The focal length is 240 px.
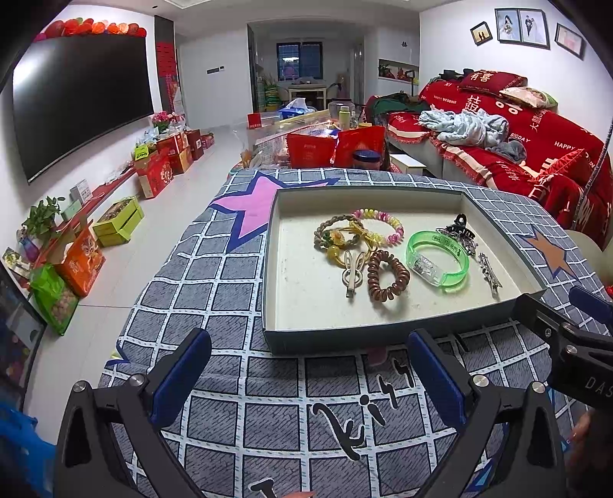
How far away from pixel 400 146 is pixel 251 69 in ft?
11.362

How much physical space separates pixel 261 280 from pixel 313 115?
0.948 metres

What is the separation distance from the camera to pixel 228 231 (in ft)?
0.958

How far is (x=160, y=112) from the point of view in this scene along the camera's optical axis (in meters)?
2.109

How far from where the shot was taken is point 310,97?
4607 mm

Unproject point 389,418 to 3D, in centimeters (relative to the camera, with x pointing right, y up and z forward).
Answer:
(5.5, -10.7, 12.9)

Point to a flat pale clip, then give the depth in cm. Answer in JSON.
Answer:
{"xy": [353, 272], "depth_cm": 22.1}

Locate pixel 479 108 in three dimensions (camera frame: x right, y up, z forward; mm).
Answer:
(1489, 1342, 1334)

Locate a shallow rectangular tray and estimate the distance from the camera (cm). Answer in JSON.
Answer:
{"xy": [383, 335], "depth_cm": 15.8}

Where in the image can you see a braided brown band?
(333, 234)

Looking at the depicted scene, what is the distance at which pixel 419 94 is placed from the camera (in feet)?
7.353

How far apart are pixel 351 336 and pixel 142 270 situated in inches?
51.27

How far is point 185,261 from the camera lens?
0.252 m

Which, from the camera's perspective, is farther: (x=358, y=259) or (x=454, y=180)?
(x=454, y=180)

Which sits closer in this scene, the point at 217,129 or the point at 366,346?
the point at 366,346

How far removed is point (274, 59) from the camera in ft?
12.825

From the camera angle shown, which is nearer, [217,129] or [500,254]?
[500,254]

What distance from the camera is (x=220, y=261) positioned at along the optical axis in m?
0.250

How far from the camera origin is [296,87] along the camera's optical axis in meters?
4.348

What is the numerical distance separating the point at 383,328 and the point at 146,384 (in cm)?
14.0
